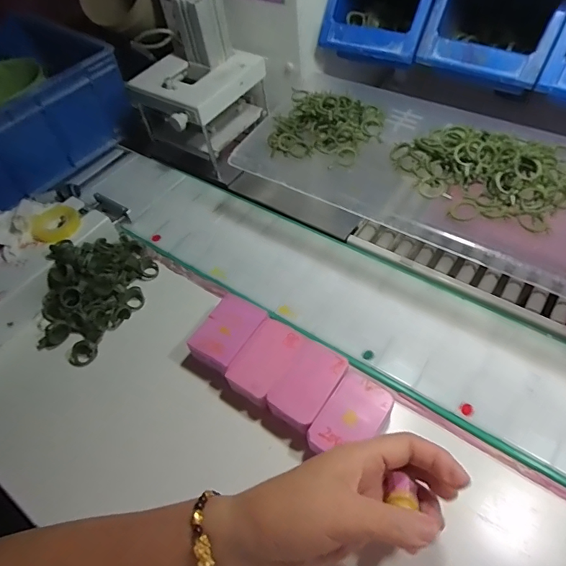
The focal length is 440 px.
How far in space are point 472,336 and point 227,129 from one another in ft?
1.317

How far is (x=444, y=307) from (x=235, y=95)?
0.354m

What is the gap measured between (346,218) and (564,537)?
369 millimetres

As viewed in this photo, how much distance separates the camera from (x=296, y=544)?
243 millimetres

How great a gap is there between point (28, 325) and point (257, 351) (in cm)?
25.7

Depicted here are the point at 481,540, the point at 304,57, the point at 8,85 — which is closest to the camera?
the point at 481,540

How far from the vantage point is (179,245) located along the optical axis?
1.679ft

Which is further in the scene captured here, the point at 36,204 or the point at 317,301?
the point at 36,204

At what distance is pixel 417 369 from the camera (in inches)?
15.58

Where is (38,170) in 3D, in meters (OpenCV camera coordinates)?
(-0.337, -0.156, 0.607)

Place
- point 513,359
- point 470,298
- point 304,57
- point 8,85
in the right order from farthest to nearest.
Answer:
point 8,85 > point 304,57 > point 470,298 > point 513,359

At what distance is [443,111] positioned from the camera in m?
0.475

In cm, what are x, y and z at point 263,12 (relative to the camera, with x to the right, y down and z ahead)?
(-2.6, -35.2, 57.2)

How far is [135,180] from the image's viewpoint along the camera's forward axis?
0.588m

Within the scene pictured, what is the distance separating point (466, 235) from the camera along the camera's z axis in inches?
14.69

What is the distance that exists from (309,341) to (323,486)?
0.157 metres

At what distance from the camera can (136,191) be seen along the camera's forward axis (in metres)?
0.571

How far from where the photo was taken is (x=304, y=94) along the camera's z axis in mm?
497

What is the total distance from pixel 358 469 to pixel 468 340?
0.195m

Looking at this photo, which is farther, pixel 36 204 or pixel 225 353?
pixel 36 204

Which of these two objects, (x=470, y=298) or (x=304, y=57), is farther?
(x=304, y=57)

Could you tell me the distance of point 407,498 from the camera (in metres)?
0.287

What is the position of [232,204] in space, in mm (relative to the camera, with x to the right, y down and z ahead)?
(-63, -97, 546)
